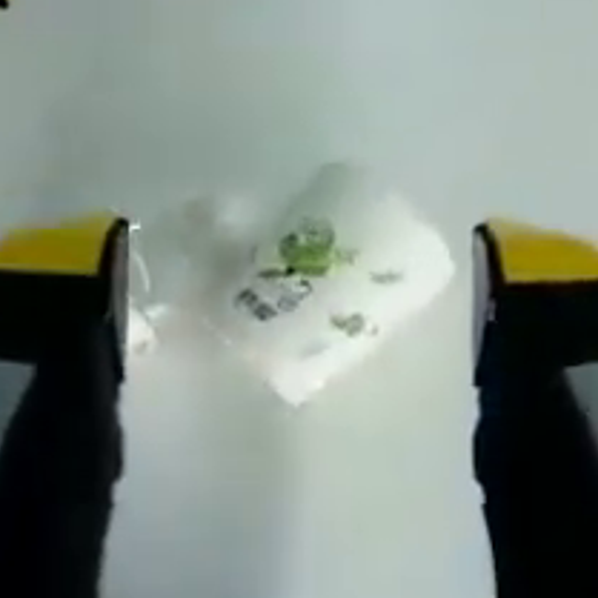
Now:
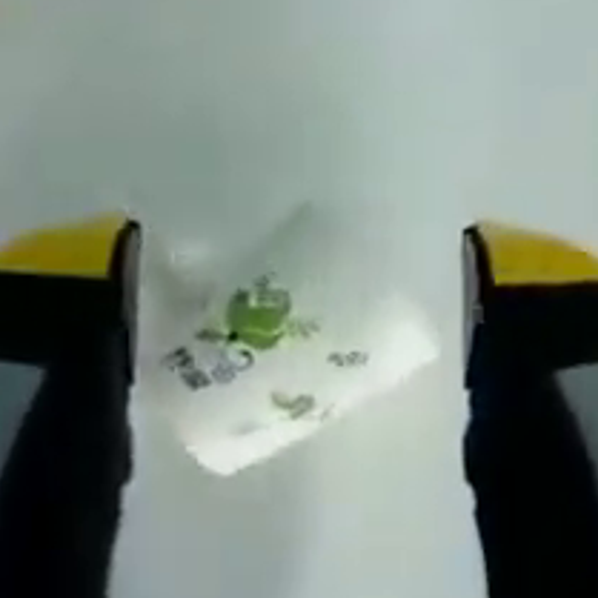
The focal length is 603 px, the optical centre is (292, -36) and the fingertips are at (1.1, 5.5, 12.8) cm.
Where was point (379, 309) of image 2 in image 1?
[407, 233]
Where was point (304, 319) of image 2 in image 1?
[346, 248]
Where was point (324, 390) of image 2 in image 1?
[372, 308]
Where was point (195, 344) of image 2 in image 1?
[259, 283]
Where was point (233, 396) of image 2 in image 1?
[297, 322]
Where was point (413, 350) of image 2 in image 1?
[443, 265]
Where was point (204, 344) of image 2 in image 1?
[266, 282]
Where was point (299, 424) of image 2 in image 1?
[355, 342]
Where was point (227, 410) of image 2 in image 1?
[293, 336]
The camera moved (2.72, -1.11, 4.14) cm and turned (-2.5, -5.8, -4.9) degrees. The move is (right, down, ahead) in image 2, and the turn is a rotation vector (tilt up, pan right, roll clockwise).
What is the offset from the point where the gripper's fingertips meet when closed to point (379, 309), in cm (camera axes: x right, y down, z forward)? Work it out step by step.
Match in image 1: (407, 233)
Lens distortion: too large to triangulate
Estimated depth ≈ 15.6 cm
Right of the camera ≈ 2.6 cm
Down from the camera ≈ 10.2 cm
Offset = (right, down, depth) − fingertips = (2.6, 10.2, 15.6) − (1.1, 5.5, 12.8) = (1.5, 4.7, 2.8) cm
Between the fingers? no
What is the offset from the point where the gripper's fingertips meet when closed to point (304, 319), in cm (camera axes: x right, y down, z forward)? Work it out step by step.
Match in image 1: (346, 248)
Lens distortion: too large to triangulate
Estimated depth ≈ 15.4 cm
Right of the camera ≈ 0.4 cm
Down from the camera ≈ 10.4 cm
Offset = (right, down, depth) − fingertips = (0.4, 10.4, 15.4) − (1.1, 5.5, 12.8) = (-0.7, 4.9, 2.6) cm
Between the fingers? no
